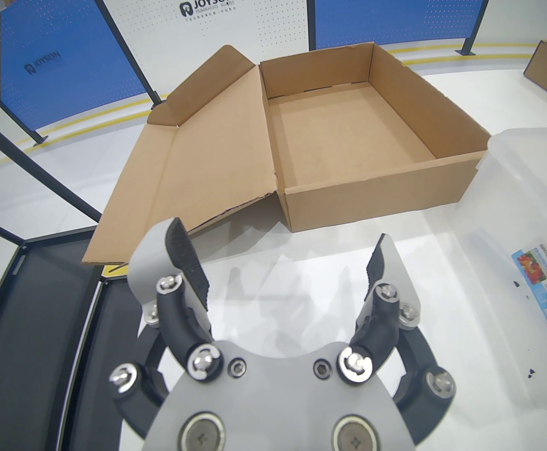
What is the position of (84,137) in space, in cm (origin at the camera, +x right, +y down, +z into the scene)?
(-118.3, -59.7, 129.1)

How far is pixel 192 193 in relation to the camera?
0.837 feet

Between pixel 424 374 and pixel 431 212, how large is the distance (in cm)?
21.0

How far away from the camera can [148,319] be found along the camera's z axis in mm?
85

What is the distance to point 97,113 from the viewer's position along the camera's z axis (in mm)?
1391

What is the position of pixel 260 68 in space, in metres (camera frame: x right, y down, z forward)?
(-0.003, -0.276, 0.345)

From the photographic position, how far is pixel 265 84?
0.365 m

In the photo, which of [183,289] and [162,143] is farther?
[162,143]

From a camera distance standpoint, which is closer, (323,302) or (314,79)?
(323,302)

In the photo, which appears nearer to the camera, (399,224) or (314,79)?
(399,224)

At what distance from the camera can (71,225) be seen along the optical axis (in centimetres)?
92.9

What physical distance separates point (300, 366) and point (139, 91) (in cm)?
183.7

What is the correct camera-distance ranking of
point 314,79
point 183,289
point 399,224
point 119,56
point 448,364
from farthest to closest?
point 119,56, point 314,79, point 399,224, point 448,364, point 183,289

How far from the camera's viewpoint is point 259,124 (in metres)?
0.245

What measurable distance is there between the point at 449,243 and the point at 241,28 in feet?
5.408

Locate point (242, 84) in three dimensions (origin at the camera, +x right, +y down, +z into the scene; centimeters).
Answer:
(-3.3, -23.3, 32.8)

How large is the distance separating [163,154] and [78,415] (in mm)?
469

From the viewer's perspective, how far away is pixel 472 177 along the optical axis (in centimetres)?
18.5

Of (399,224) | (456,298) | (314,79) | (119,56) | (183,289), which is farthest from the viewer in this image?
(119,56)

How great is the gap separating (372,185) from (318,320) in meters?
0.130

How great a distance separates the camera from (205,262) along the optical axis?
0.237 meters

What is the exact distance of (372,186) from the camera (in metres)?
0.182

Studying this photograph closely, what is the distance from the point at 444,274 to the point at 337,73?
37.4 cm
